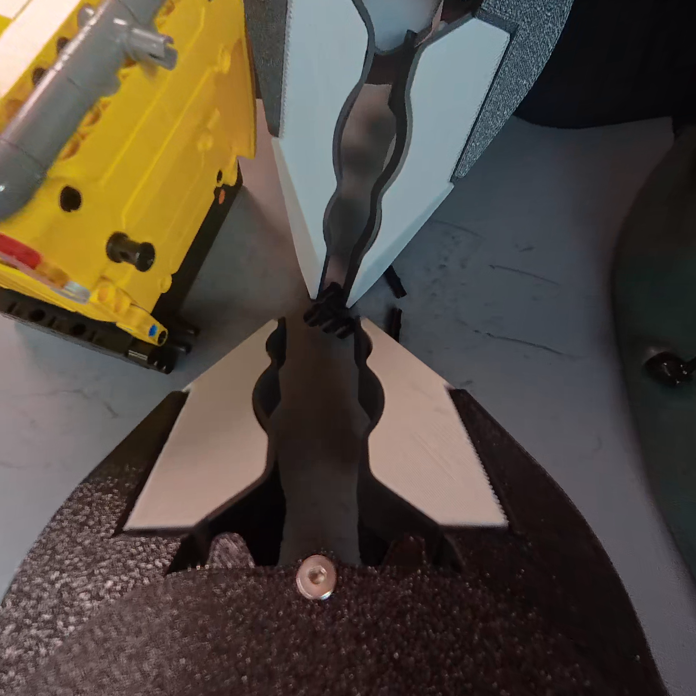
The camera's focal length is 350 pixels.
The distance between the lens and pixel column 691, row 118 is 228 mm.
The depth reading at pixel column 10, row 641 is 44 mm.
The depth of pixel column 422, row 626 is 47 mm.
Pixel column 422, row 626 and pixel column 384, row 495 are 24 mm apart.
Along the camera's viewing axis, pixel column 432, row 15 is 119 mm out.
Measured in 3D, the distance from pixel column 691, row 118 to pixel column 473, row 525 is 299 mm.
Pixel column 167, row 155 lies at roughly 88 mm from the camera.
